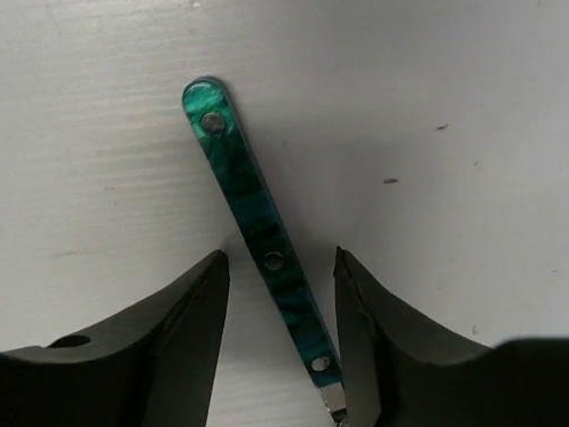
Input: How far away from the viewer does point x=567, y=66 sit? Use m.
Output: 0.124
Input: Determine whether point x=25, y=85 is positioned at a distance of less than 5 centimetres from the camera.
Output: no
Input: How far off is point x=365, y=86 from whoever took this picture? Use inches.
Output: 4.9
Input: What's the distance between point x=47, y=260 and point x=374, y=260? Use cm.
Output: 10.9
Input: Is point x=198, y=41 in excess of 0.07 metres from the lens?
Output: yes
